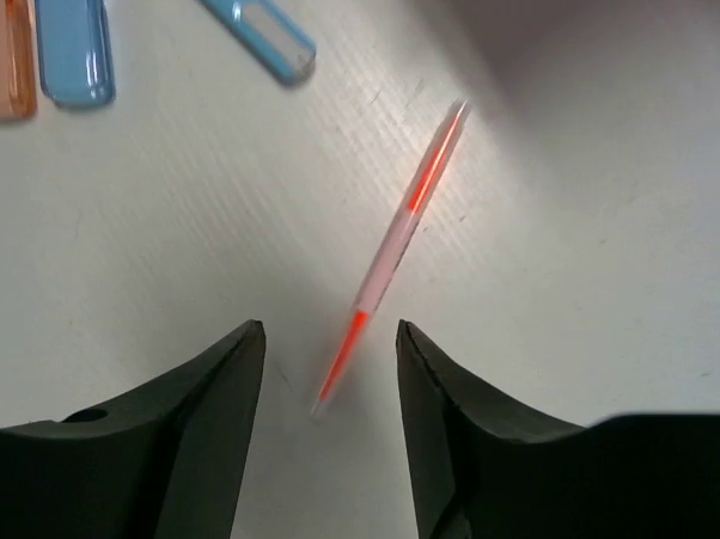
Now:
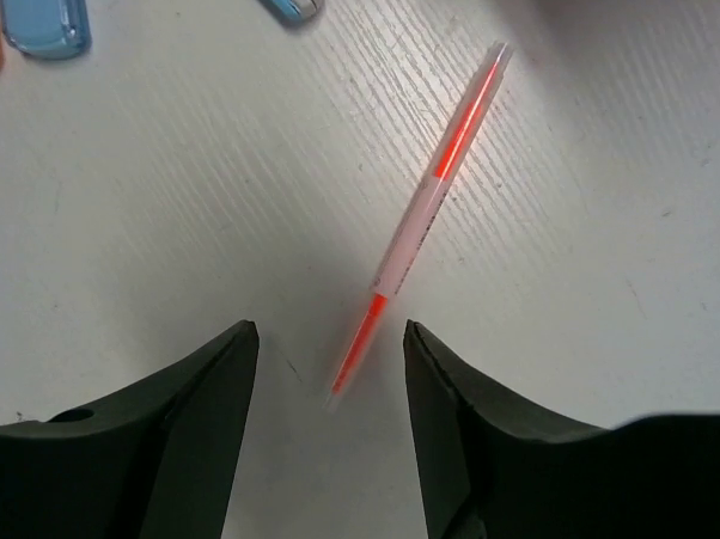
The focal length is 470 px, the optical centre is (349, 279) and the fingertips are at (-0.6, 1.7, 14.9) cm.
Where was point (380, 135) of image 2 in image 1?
[362, 175]
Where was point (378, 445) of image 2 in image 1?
[361, 450]
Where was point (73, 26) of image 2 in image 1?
[102, 82]
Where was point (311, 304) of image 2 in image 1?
[301, 320]
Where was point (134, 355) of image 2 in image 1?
[139, 366]
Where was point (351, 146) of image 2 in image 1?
[336, 184]
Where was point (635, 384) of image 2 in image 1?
[586, 389]
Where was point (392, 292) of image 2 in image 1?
[372, 309]
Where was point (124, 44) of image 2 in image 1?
[144, 97]
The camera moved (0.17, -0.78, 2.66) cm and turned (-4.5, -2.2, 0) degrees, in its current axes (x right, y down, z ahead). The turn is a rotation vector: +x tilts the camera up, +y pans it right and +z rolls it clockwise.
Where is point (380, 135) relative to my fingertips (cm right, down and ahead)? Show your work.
In image 1: (362, 175)
Lens distortion: small
Without the rotation = (362, 175) rotated by (4.5, 2.2, 0) degrees = (381, 135)
Disparity in x = 381 - 380 = 1 px, too small to triangulate
Estimated depth ≈ 17.4 cm
Right of the camera = (x - centre x) × depth / focal length = (380 - 349) × 17.4 / 470 = 1.1 cm
Down from the camera = (y - centre y) × depth / focal length = (135 - 279) × 17.4 / 470 = -5.3 cm
From the fingertips = (right, down, depth) - fingertips = (1.1, -5.3, 17.4) - (-0.6, 1.7, 14.9) = (1.7, -7.0, 2.5) cm
Would the fingertips close on that exact spot? no
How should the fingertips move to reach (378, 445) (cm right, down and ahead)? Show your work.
In image 1: (361, 450)
Lens distortion: small
Without the rotation = (361, 450) rotated by (4.5, 2.2, 0) degrees = (379, 410)
Disparity in y = 410 - 445 = -35 px
Pixels from centre = 410 - 279 = 131 px
Depth = (focal length × move down - pixels from centre × move ahead) / disparity = (470 × (-0.78) - 131 × 2.66) / (-35) = (-366.6 - 348.46) / (-35) = -715.06 / (-35) = 20.4 cm
Right of the camera = (x - centre x) × depth / focal length = (378 - 349) × 20.4 / 470 = 1.3 cm
Down from the camera = (y - centre y) × depth / focal length = (445 - 279) × 20.4 / 470 = 7.2 cm
From the fingertips = (right, down, depth) - fingertips = (1.3, 7.2, 20.4) - (-0.6, 1.7, 14.9) = (1.9, 5.5, 5.5) cm
Would the fingertips close on that exact spot? no
